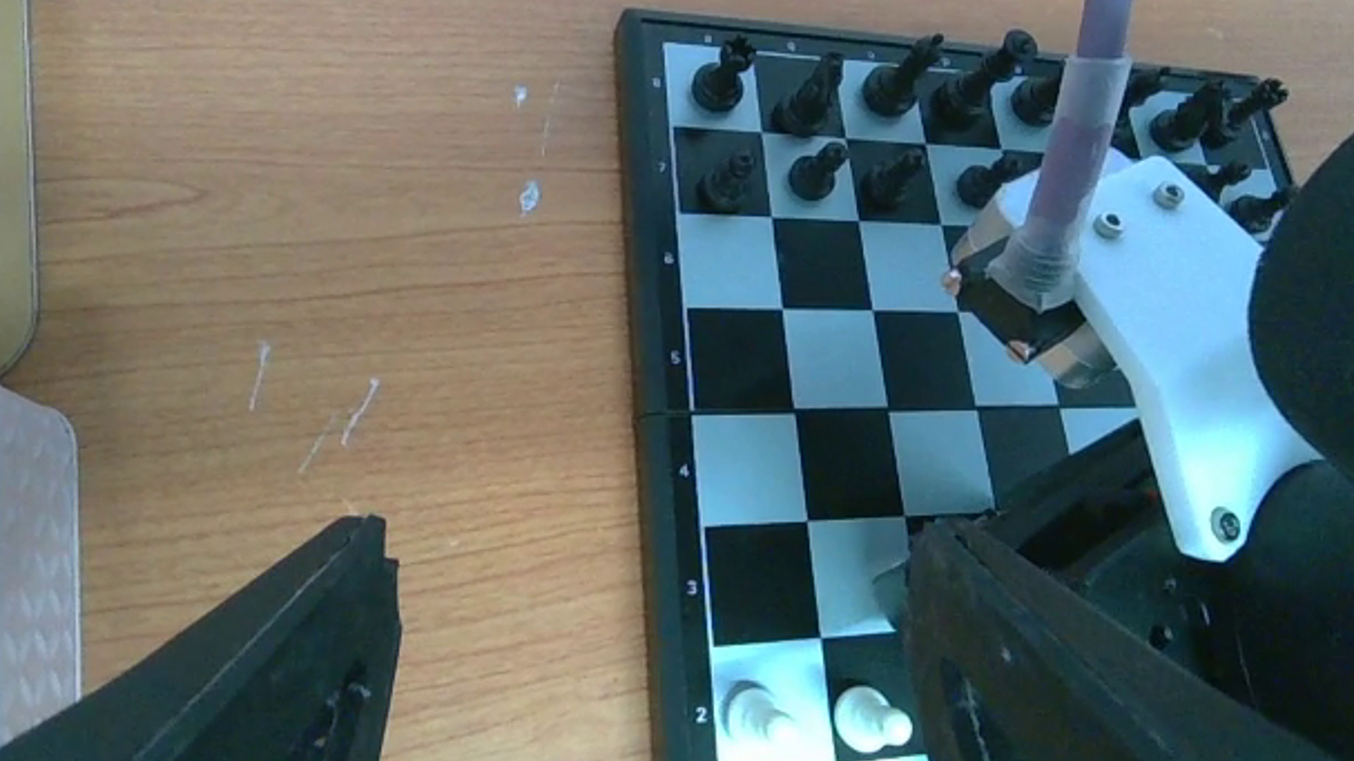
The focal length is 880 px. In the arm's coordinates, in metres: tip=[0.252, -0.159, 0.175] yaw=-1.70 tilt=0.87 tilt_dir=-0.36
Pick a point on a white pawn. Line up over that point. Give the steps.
White pawn: pixel (868, 724)
Where the gripper would land: (500, 606)
Offset right in the image ~ 0.097 m
Offset up in the image ~ -0.030 m
Image right, in the arm's axes = (cos(yaw), sin(yaw)) = (cos(-1.70), sin(-1.70)) = (-0.129, -0.992)
Image up, in the arm's axes = (-sin(yaw), cos(yaw)) = (0.992, -0.129)
Move = offset right * image right + offset up * image up = 0.097 * (-0.129, -0.992) + (-0.030) * (0.992, -0.129) = (-0.042, -0.092) m
New position = tip + move = (0.252, -0.159) + (-0.042, -0.092) = (0.210, -0.251) m
Distance to move = sqrt((-0.042)**2 + (-0.092)**2) = 0.101 m
Lined up to begin with (within 0.02 m)? 0.101 >= 0.02, so no
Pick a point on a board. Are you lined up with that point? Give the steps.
Board: pixel (824, 411)
Where the gripper would land: (500, 606)
Offset right in the image ~ 0.094 m
Offset up in the image ~ 0.056 m
Image right, in the arm's axes = (cos(yaw), sin(yaw)) = (cos(-1.70), sin(-1.70)) = (-0.129, -0.992)
Image up, in the arm's axes = (-sin(yaw), cos(yaw)) = (0.992, -0.129)
Move = offset right * image right + offset up * image up = 0.094 * (-0.129, -0.992) + 0.056 * (0.992, -0.129) = (0.043, -0.100) m
New position = tip + move = (0.252, -0.159) + (0.043, -0.100) = (0.295, -0.259) m
Distance to move = sqrt(0.043**2 + (-0.100)**2) = 0.109 m
Lined up (within 0.02 m)? 0.109 >= 0.02, so no
